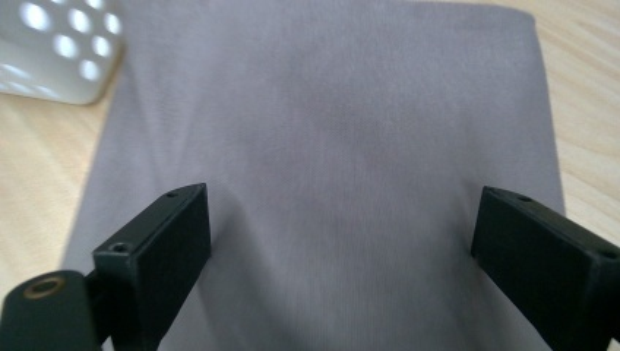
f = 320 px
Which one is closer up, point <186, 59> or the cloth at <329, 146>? The cloth at <329, 146>.
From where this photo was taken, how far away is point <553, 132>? 14.6 cm.
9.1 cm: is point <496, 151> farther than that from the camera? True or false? True.
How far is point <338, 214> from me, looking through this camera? 12.3 cm.
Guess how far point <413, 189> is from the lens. 12.7 cm.
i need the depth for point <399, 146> 13.7 cm.
